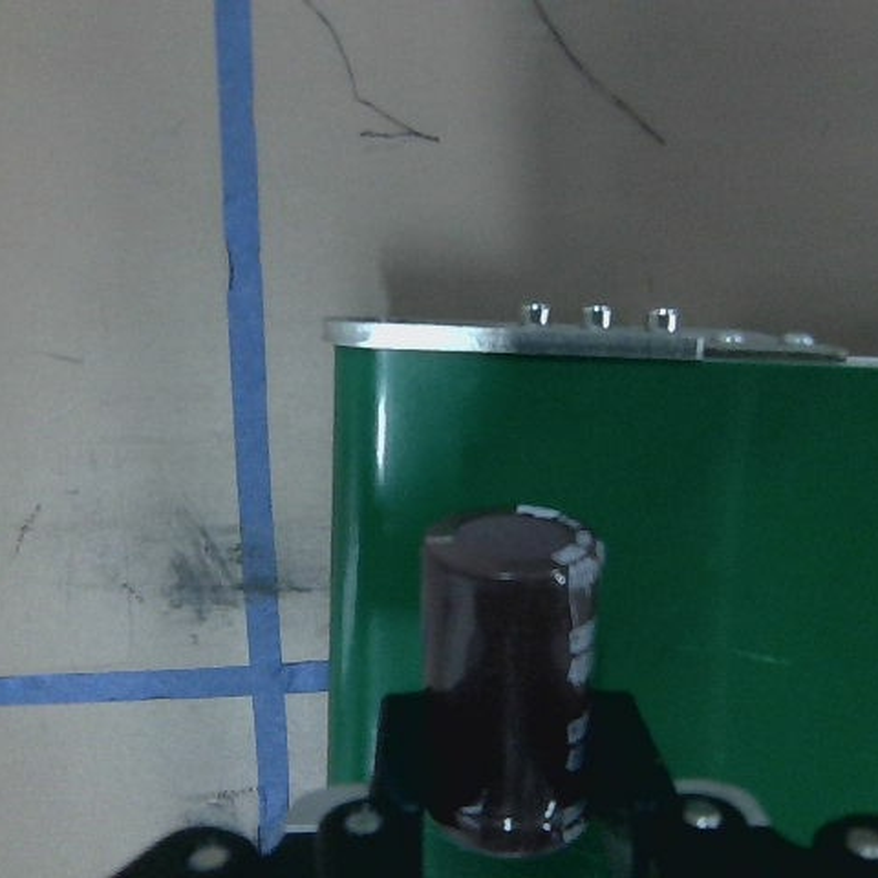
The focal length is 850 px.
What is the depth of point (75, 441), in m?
0.26
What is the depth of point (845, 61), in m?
0.24
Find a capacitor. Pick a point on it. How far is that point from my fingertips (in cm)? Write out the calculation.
Where the fingertips would meet: pixel (504, 745), depth ≈ 16.0 cm
Capacitor: pixel (509, 575), depth ≈ 12.8 cm
Ahead = object depth - fingertip depth = 12.8 - 16.0 = -3.2 cm
Right of the fingertips ≈ -0.2 cm
Down from the fingertips ≈ -3.8 cm
Straight-line distance = √(ahead² + right² + down²) = √((-3.2)² + (-0.2)² + (-3.8)²) = 5.0 cm
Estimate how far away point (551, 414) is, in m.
0.19
